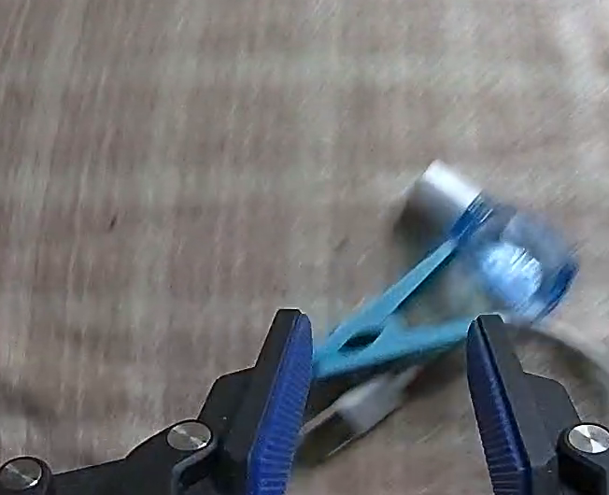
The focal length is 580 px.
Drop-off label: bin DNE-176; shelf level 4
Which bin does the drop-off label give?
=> Bin DNE-176
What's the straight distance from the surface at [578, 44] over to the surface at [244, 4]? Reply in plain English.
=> From the surface at [578, 44] to the surface at [244, 4] it is 13.1 centimeters.
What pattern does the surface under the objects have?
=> Faint checks or plaid
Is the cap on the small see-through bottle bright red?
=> No, the bottle's cap is white or silvery.
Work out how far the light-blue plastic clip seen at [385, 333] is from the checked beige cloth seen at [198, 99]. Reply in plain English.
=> Straight-line distance, the light-blue plastic clip seen at [385, 333] to the checked beige cloth seen at [198, 99]: 9.9 centimeters.
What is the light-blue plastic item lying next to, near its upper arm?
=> A clear blue bottle
